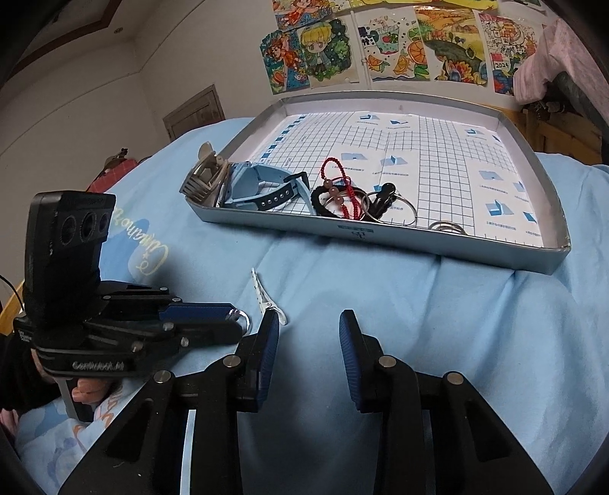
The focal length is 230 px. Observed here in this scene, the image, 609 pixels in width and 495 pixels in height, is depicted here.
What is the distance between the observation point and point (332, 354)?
0.382 feet

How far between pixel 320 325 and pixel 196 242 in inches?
6.20

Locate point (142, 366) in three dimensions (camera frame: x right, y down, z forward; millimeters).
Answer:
(-93, 61, 98)

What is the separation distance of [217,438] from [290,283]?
0.401 ft

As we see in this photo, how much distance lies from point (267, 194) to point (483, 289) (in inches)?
7.02

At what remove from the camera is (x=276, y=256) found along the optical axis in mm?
183

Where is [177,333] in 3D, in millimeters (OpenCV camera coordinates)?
(-77, 46, 120)

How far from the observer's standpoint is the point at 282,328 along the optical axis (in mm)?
136

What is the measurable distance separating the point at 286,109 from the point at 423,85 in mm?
777

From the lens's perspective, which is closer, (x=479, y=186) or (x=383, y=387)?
(x=383, y=387)

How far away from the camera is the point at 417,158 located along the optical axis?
0.205m

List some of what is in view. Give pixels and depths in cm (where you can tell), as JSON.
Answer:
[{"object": "shallow grey tray", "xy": [419, 248], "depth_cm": 14.5}, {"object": "light blue watch", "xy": [263, 183], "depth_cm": 21.9}, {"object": "red bead string", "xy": [335, 168]}, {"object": "black hair tie", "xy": [324, 204]}, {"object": "white hair clip", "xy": [267, 297], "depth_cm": 15.4}]

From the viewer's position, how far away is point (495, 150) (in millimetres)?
189

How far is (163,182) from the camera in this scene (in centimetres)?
28.1

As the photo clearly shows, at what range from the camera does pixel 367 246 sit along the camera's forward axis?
6.51 inches

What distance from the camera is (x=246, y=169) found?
0.200 metres

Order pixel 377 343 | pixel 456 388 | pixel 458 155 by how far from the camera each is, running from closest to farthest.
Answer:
pixel 456 388, pixel 377 343, pixel 458 155

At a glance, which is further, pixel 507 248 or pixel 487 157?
pixel 487 157
